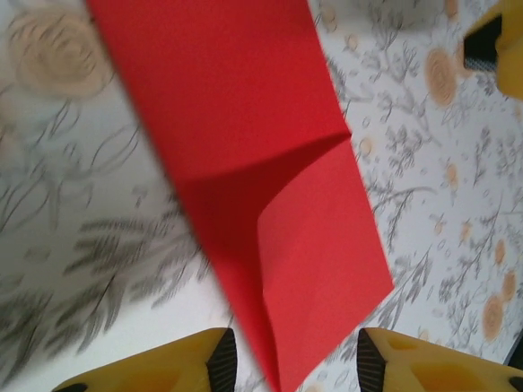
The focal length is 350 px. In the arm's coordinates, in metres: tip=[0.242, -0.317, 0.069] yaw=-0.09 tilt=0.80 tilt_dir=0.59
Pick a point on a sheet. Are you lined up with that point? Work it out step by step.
Sheet: at (268, 135)
Going straight down, the gripper lands at: (209, 307)
Offset right in the image: about 0.027 m
Offset up in the image: about 0.071 m
Image right, in the arm's axes = (cos(yaw), sin(yaw)) = (cos(-0.09), sin(-0.09)) = (0.996, -0.090)
Image up, in the arm's axes = (-sin(yaw), cos(yaw)) = (0.090, 0.996)
Move = offset right * image right + offset up * image up = 0.027 * (0.996, -0.090) + 0.071 * (0.090, 0.996) = (0.033, 0.068) m
Goal = tip + move = (0.242, -0.317) + (0.033, 0.068) = (0.275, -0.249) m
Distance to move = sqrt(0.033^2 + 0.068^2) = 0.076 m
Lined up (within 0.02 m)? 0.076 >= 0.02, so no
